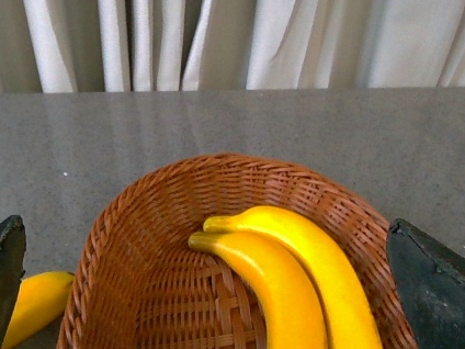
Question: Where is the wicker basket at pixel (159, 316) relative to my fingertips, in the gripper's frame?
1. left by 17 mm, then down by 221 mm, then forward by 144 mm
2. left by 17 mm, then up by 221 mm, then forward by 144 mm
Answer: 1

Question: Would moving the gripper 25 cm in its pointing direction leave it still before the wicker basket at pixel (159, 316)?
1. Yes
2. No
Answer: 2

